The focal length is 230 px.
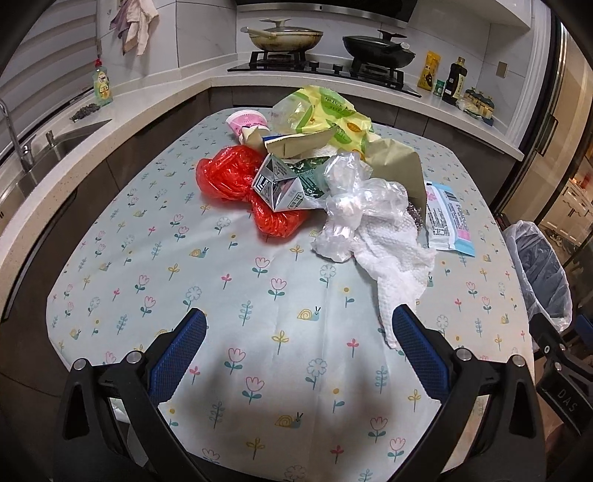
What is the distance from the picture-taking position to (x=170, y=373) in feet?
0.224

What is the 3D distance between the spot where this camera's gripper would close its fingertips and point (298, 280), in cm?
9.2

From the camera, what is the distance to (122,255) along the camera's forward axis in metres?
0.225

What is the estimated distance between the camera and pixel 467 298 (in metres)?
0.210

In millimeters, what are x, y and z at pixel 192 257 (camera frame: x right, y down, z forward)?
(-116, 18, 232)

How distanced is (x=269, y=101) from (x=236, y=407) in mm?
840

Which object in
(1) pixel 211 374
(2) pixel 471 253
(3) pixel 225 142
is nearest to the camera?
(1) pixel 211 374

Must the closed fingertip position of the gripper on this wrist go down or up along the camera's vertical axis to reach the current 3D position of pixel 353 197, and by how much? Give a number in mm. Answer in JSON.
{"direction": "up", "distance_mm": 77}

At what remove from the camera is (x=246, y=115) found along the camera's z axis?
1.266 feet

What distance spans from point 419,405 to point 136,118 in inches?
27.15

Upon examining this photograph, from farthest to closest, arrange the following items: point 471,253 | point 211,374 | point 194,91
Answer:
point 194,91 → point 471,253 → point 211,374

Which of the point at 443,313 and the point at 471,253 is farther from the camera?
the point at 471,253

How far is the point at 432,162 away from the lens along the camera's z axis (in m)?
0.414

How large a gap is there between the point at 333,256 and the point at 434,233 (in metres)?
0.146

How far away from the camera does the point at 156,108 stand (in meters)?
0.431

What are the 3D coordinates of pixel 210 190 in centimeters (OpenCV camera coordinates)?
(-10.5, -6.1, 25.7)

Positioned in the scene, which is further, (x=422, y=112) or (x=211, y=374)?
(x=422, y=112)

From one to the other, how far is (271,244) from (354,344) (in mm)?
135

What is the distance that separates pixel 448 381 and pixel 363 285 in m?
0.167

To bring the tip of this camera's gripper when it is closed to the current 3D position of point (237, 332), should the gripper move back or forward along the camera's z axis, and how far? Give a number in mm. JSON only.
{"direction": "forward", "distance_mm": 54}

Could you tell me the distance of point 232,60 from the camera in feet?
3.074

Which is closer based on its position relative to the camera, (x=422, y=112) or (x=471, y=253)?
(x=471, y=253)

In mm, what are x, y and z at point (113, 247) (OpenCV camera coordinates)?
(-245, 9, 232)

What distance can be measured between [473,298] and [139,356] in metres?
0.311

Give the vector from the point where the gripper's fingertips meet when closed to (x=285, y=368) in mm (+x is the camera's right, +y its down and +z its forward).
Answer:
(-9, 70, 36)

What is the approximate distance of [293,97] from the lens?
0.959 feet

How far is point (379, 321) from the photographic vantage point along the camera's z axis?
0.196 meters
